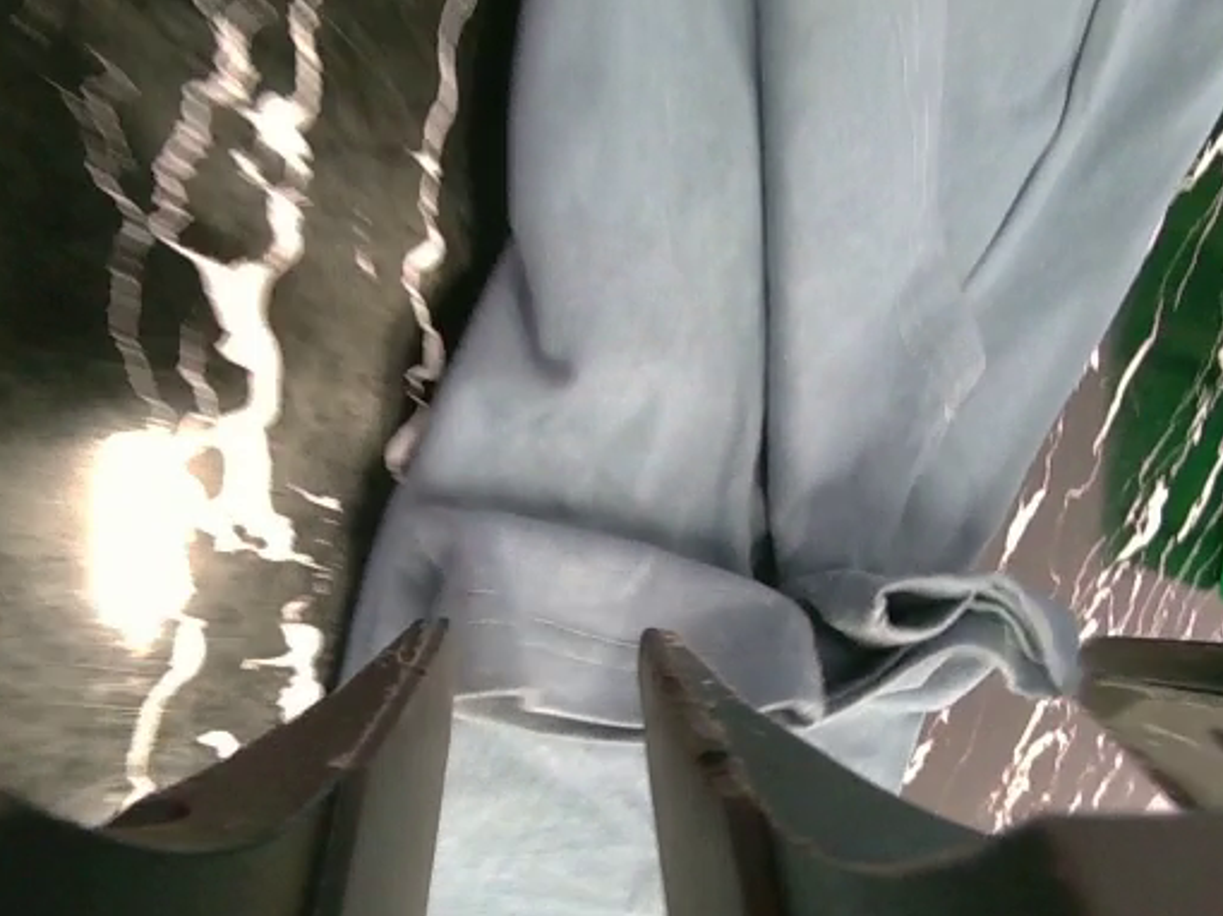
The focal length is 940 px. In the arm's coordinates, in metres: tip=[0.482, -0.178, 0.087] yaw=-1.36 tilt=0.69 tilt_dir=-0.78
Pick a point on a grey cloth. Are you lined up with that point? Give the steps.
Grey cloth: at (845, 188)
Where the gripper would land, going straight down: (360, 474)
Error right in the picture ≈ 0.118 m
Error up in the picture ≈ 0.053 m
Picture right, in the arm's axes = (cos(yaw), sin(yaw)) = (cos(-1.36), sin(-1.36)) = (0.209, -0.978)
Picture up, in the arm's axes = (-sin(yaw), cos(yaw)) = (0.978, 0.209)
Move = error right × picture right + error up × picture up = 0.118 × (0.209, -0.978) + 0.053 × (0.978, 0.209) = (0.076, -0.104) m
Target = tip + move = (0.482, -0.178) + (0.076, -0.104) = (0.558, -0.282) m
Length of the move = √(0.076² + (-0.104)²) = 0.129 m
Lined up (within 0.02 m)? 0.129 ≥ 0.02, so no
